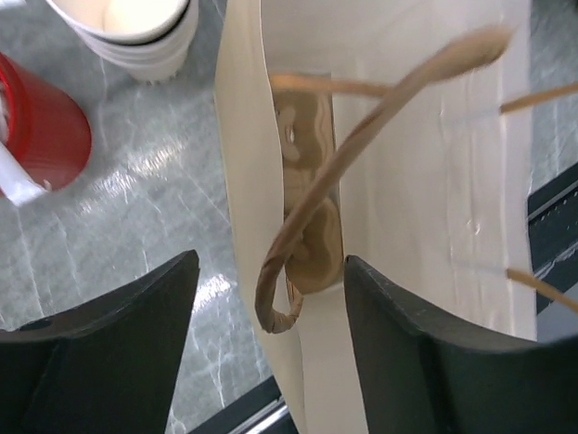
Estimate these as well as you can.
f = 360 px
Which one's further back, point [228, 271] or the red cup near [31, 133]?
Point [228, 271].

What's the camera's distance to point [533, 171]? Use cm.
48.2 centimetres.

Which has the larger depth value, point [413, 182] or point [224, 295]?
Point [224, 295].

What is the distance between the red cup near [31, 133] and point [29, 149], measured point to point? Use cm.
1.0 centimetres.

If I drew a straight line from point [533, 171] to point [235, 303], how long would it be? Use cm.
42.3 centimetres.

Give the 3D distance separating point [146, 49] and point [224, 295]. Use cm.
25.9 centimetres.

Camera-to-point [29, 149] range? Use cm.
22.6 centimetres.

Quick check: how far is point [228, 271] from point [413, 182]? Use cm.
22.9 centimetres.

